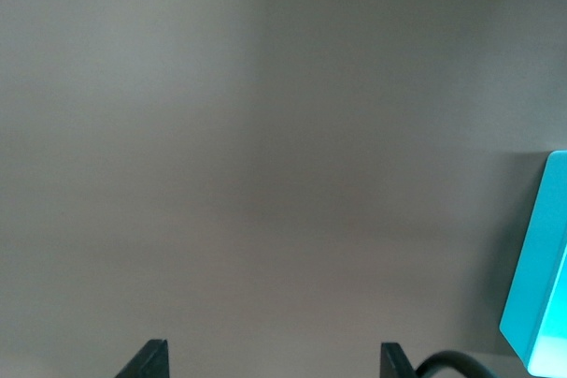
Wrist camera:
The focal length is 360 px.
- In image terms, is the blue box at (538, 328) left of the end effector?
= nope
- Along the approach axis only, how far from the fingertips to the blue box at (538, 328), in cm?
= 28.5
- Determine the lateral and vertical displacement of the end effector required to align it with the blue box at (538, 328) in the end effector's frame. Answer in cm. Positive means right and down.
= 32.1, 11.8
